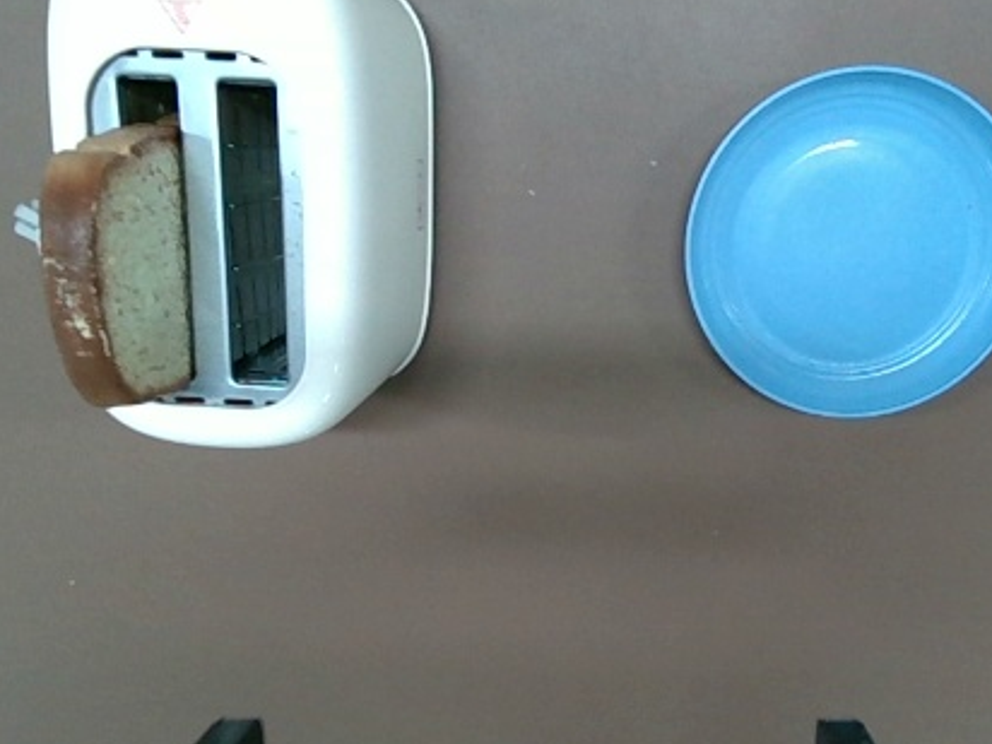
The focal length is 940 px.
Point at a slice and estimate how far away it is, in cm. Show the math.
Location: (109, 208)
Opposite edges: (108, 134), (123, 403)
Span in pixels = √((123 − 108)² + (403 − 134)²) = 269 px
Actual span ≈ 10.2 cm
Depth = focal length × actual span ÷ span in pixels = 940 × 10.2 ÷ 269 = 35.6 cm
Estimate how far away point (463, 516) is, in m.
0.598
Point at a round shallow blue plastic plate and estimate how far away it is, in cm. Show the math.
Location: (865, 225)
Opposite edges: (860, 68), (860, 415)
Span in pixels = 415 − 68 = 347 px
Actual span ≈ 19.6 cm
Depth = focal length × actual span ÷ span in pixels = 940 × 19.6 ÷ 347 = 53.1 cm
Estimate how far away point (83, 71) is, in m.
0.375
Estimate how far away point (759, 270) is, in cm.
54.7
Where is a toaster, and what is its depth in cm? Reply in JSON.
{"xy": [287, 61], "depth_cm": 37.5}
